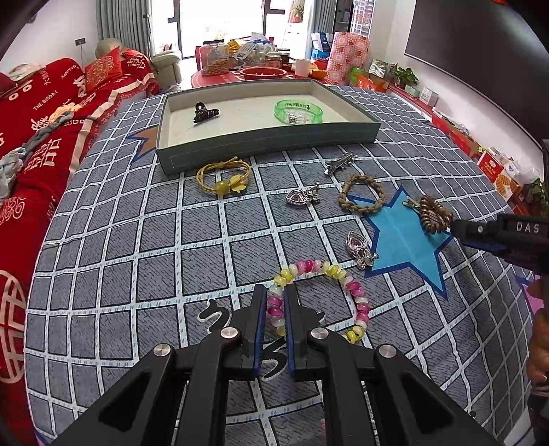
Measured from the camera, the grey tray located at (265,143) is 230mm away.
The distance between the lens and the silver plane clip located at (340,162) is 230mm.
The camera is separated from pixel (324,282) by 150mm.
Of pixel (116,340) and the cluttered round table located at (211,80), the shallower in depth is pixel (116,340).
